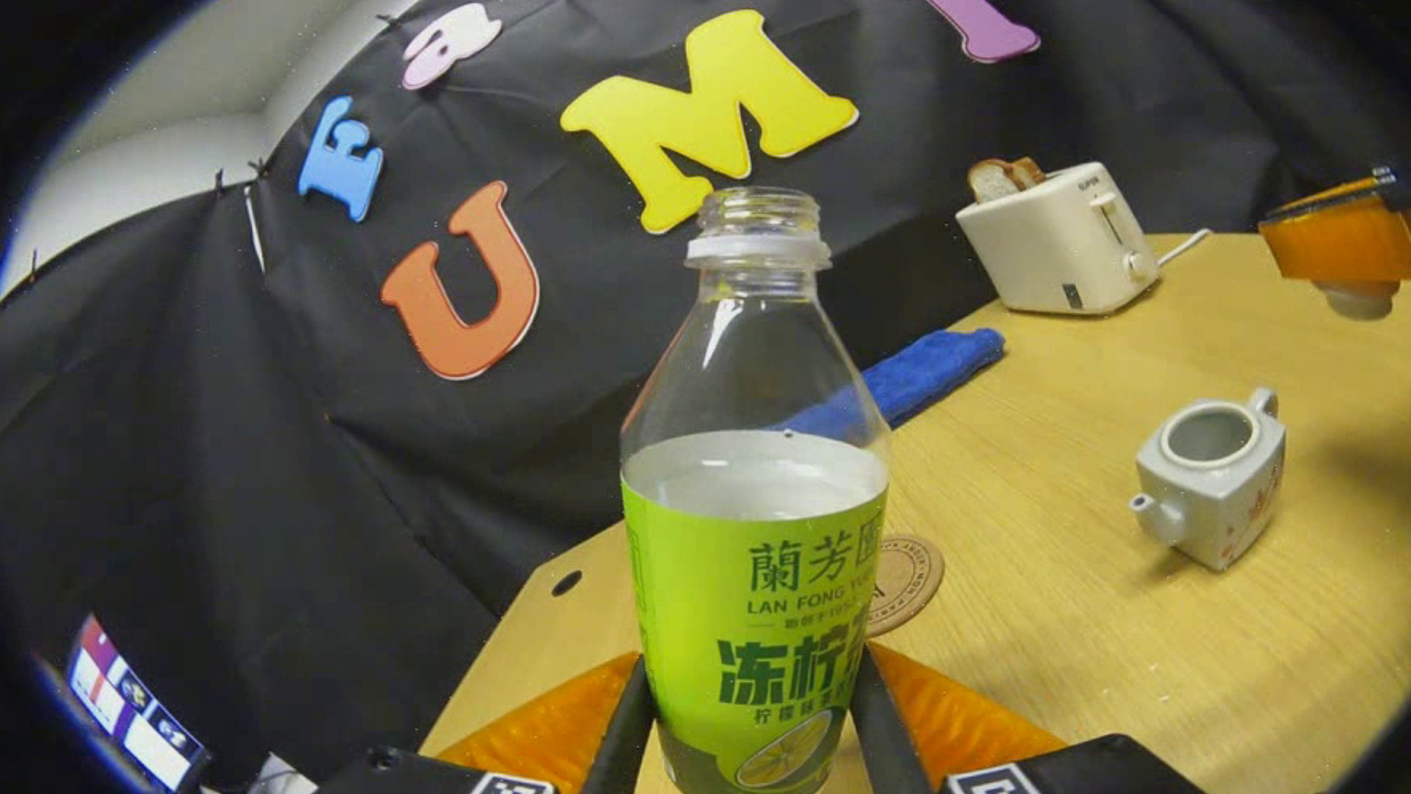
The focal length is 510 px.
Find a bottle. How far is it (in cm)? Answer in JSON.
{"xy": [755, 500], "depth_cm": 9.4}
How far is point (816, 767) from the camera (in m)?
0.123
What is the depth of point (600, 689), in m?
0.119
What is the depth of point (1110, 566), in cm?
19.6
